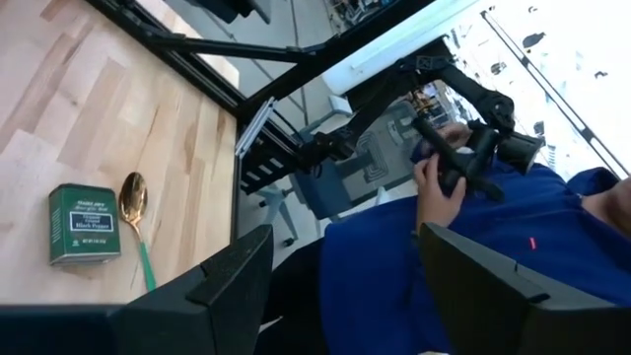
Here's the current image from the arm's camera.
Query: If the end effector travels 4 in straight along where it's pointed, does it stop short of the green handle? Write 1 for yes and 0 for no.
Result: 1
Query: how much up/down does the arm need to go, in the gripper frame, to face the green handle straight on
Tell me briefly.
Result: 8.0 in down in the tool frame.
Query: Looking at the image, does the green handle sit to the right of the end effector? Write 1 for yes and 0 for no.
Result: 0
